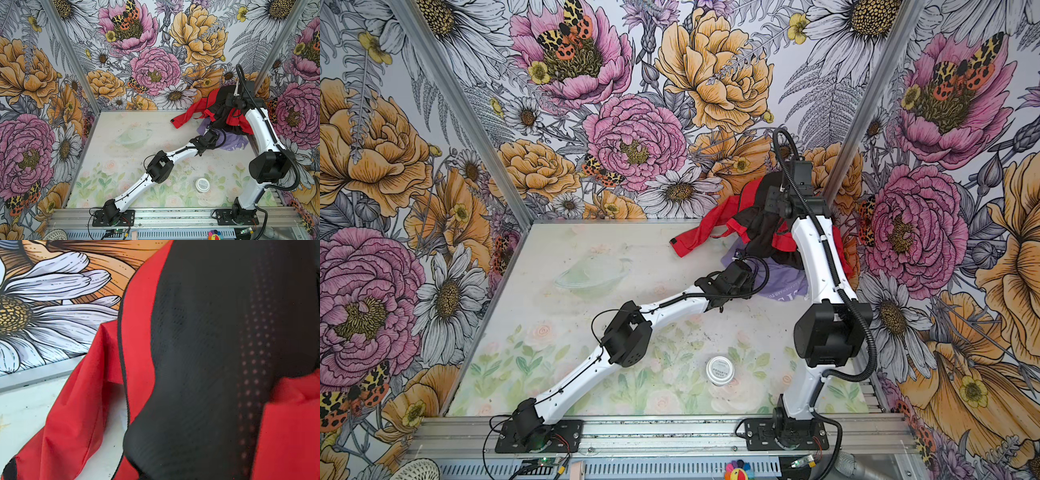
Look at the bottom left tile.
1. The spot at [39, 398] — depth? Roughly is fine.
around 53 cm
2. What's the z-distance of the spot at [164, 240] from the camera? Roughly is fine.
around 34 cm
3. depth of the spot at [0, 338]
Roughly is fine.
around 50 cm
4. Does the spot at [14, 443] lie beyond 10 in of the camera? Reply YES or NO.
YES
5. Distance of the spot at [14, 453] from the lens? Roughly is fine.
around 51 cm
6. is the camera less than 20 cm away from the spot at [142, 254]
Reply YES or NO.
NO
